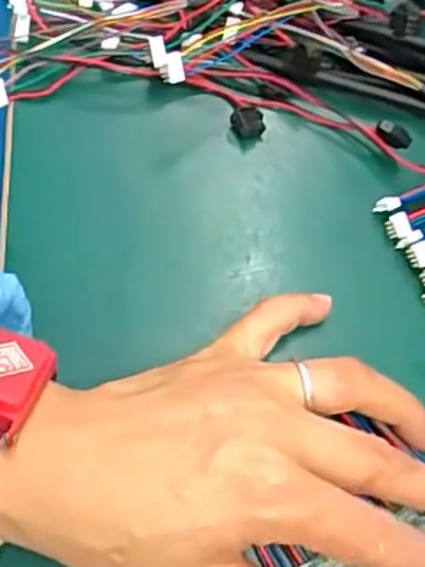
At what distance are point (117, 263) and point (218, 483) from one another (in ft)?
0.39

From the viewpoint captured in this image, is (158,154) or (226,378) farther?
(158,154)

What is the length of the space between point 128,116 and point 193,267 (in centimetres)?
7.8

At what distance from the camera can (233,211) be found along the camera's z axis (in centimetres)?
34.2

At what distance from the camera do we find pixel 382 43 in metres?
0.36

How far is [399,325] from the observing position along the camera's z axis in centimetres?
33.3

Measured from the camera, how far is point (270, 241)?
33.9cm

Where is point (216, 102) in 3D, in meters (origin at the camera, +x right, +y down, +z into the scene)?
(0.002, -0.082, 0.360)

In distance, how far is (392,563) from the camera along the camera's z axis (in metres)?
0.26

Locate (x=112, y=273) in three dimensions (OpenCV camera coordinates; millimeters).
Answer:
(-42, -4, 336)

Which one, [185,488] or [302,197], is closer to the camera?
[185,488]

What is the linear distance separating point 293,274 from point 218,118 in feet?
0.26

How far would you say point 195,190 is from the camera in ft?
1.14

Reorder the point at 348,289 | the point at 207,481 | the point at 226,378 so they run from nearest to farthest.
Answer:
1. the point at 207,481
2. the point at 226,378
3. the point at 348,289

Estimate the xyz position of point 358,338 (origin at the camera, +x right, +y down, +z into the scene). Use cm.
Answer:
(5.8, 2.1, 33.1)

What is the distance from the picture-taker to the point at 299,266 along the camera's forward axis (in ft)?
1.11

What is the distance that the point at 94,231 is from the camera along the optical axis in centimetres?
34.2

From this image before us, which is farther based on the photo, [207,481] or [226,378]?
[226,378]

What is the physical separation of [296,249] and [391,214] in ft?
0.14

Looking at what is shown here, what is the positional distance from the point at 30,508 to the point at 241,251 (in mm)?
135

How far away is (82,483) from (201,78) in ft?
0.62

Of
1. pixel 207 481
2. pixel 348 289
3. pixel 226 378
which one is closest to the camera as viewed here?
pixel 207 481

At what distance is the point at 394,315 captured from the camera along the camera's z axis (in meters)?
0.34
